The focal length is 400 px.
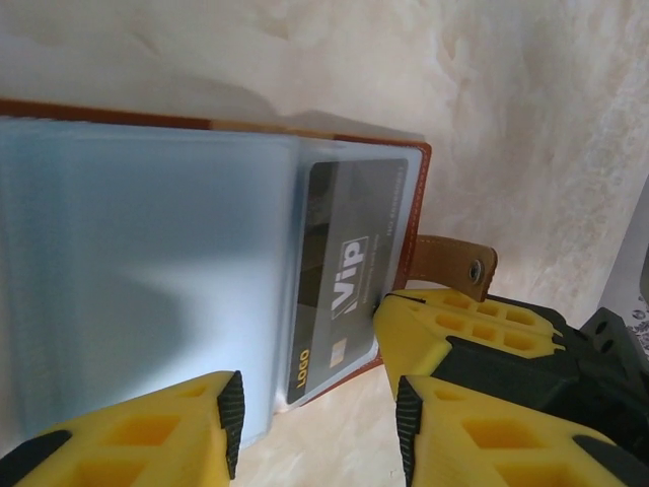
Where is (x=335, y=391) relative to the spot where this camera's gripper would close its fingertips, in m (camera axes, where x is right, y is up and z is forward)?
(0.007, -0.030, 0.084)

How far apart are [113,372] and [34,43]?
70mm

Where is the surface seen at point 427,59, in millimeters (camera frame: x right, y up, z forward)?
(42, 73, 153)

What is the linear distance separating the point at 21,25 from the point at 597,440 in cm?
12.3

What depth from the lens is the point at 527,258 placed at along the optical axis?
29.8 centimetres

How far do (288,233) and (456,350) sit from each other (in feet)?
0.224

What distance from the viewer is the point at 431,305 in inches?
6.17

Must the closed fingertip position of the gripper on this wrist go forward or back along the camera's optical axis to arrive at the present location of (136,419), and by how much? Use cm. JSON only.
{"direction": "back", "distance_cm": 2.3}

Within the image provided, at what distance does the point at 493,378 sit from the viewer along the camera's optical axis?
0.127 metres

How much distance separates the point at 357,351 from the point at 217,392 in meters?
0.096

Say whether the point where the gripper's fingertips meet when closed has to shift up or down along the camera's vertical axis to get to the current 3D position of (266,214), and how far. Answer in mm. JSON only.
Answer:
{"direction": "up", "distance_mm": 43}

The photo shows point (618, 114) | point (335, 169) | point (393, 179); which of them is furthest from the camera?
point (618, 114)

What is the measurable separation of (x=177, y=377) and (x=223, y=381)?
2.7 centimetres

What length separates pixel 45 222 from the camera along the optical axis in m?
0.073

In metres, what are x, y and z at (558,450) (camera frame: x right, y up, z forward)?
(0.037, -0.031, 0.060)

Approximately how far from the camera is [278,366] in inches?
5.11

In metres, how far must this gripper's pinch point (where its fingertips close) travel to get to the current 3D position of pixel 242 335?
0.031

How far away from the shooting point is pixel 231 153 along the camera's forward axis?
0.304 ft

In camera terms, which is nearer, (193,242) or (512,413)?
(512,413)

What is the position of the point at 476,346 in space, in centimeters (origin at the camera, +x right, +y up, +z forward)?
(5.2, -3.3, 13.2)

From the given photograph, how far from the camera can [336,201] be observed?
126 millimetres

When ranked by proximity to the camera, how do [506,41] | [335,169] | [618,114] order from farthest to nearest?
[618,114] > [506,41] > [335,169]

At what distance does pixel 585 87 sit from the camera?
0.276 metres

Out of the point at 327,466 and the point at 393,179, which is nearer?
the point at 393,179

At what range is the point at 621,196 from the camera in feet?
1.486

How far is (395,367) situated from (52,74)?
13.5 centimetres

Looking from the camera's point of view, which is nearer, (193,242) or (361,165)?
(193,242)
